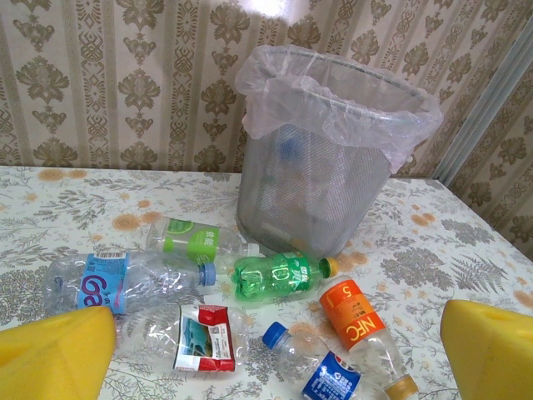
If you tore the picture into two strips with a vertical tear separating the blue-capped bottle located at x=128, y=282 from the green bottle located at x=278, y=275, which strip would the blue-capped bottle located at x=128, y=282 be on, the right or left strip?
Left.

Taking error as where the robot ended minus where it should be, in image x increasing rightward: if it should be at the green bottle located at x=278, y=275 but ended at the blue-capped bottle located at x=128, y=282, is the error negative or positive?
Negative.

